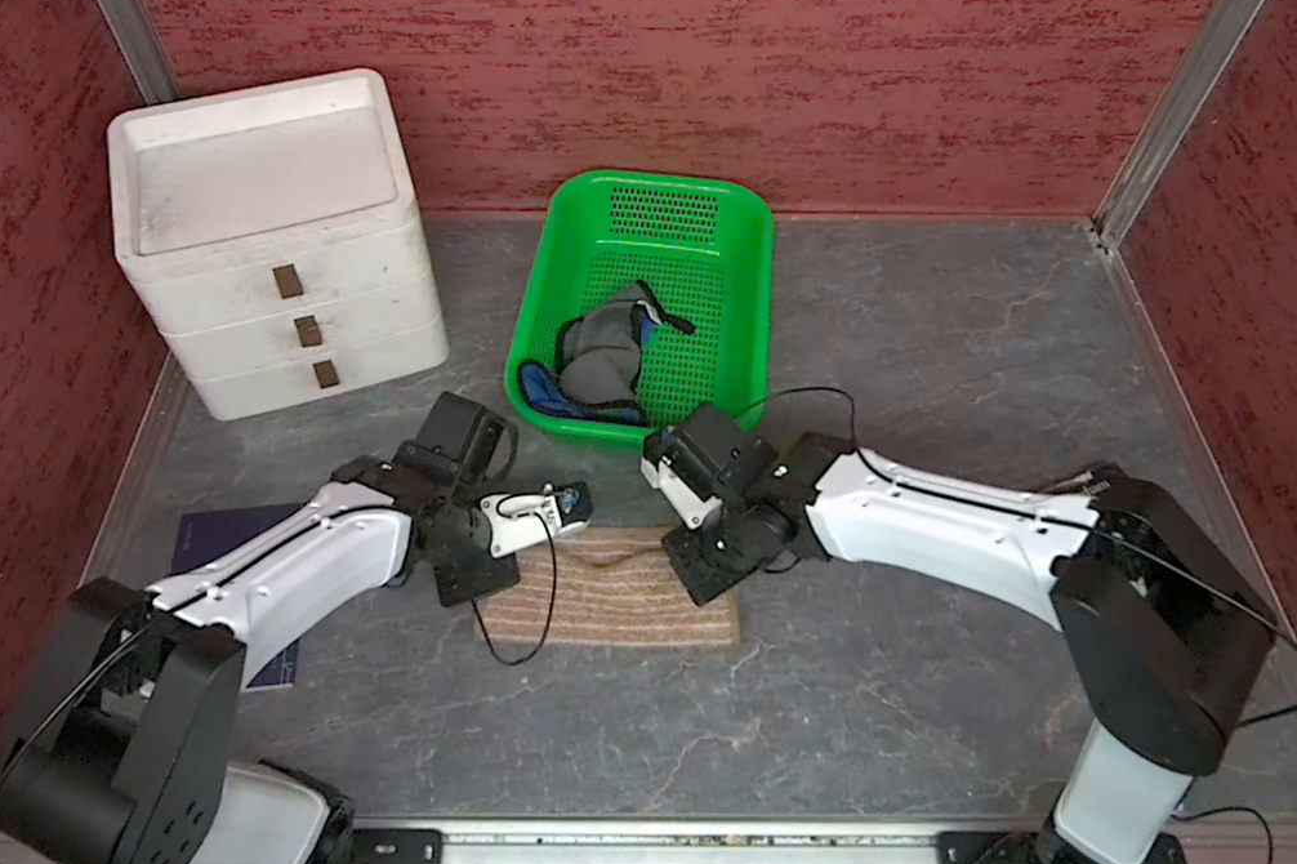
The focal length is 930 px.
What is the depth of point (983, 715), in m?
0.844
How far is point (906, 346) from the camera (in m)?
1.114
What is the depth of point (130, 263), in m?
0.856
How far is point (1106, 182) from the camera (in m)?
1.230
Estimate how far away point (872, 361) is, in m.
1.102
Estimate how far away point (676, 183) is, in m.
1.156
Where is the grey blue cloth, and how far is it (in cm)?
(600, 353), 100.7 cm
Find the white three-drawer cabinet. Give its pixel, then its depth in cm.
(275, 231), 88.0 cm
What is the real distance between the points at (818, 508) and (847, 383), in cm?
49.6
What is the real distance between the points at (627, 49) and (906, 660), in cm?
70.5
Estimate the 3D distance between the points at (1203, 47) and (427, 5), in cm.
86.1
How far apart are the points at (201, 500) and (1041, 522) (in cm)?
81.9
